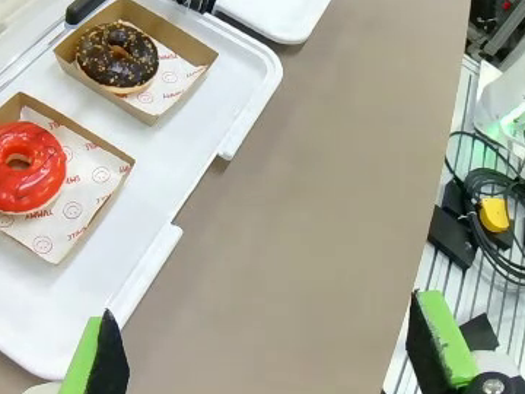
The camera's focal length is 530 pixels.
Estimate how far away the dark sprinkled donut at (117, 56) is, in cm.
58.2
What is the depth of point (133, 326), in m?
0.441
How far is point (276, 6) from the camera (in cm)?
72.1
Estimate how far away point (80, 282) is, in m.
0.440
